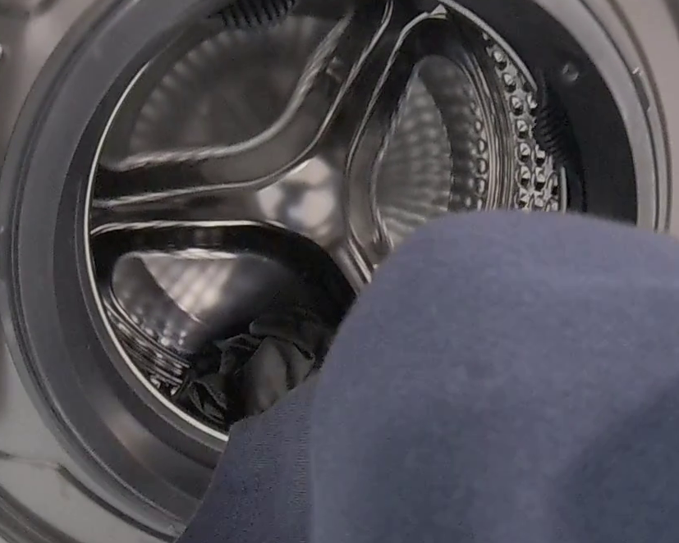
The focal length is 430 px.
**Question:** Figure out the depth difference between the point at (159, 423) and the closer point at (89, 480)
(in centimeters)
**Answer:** 5.6 centimeters

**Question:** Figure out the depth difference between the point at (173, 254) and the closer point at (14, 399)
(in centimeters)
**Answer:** 28.4 centimeters

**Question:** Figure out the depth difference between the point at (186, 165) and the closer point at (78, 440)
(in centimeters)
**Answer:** 24.4 centimeters

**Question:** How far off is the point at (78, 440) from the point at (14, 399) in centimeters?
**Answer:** 3.3 centimeters

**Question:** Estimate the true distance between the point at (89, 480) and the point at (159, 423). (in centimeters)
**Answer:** 5.9 centimeters

